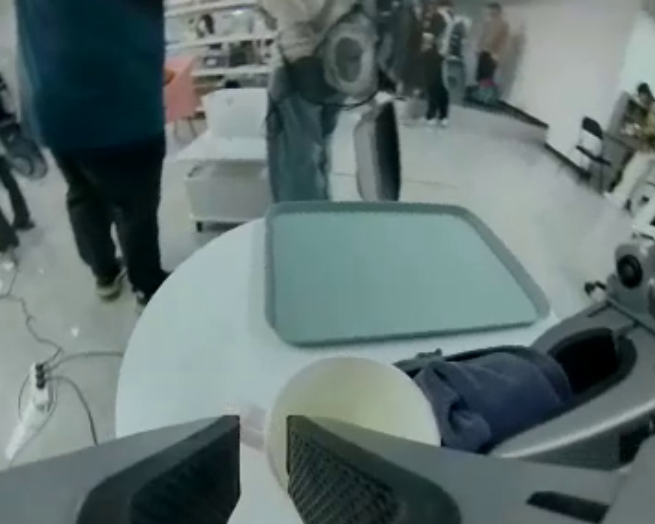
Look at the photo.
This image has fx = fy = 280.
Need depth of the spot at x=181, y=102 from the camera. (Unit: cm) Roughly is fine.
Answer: 211 cm
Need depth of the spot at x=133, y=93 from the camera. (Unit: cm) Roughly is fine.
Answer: 51 cm
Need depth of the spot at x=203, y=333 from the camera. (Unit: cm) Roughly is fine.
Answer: 24 cm
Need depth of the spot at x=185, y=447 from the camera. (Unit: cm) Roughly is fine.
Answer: 7 cm
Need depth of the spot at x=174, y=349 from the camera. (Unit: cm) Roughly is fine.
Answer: 23 cm
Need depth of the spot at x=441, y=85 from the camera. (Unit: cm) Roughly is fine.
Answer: 331 cm
